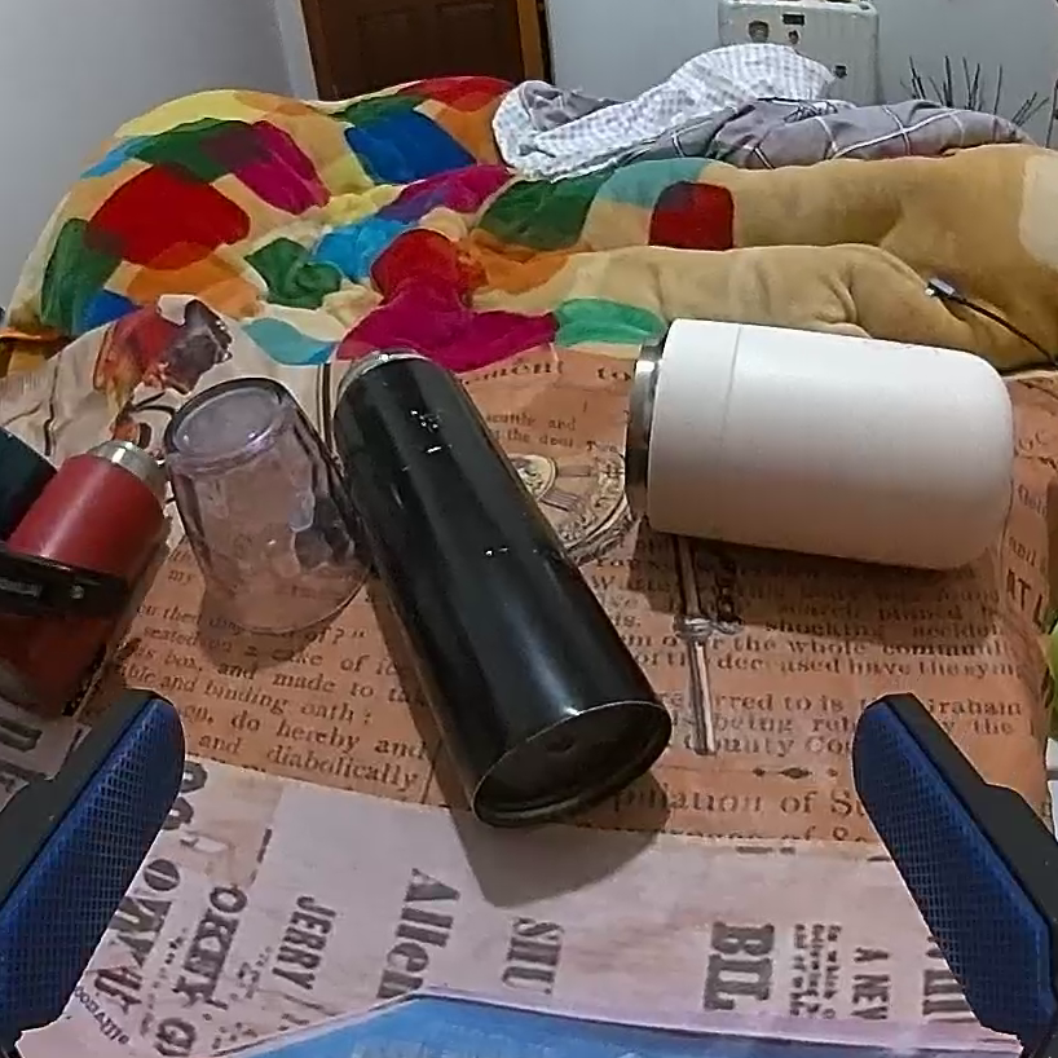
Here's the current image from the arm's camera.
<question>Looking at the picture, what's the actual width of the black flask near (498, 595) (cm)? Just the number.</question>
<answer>5.8</answer>
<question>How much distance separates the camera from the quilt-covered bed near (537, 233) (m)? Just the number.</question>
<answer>0.754</answer>
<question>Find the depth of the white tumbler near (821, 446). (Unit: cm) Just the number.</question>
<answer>25.3</answer>
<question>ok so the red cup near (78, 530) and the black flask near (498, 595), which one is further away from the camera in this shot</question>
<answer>red cup</answer>
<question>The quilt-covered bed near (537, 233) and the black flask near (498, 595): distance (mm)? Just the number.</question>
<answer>587</answer>
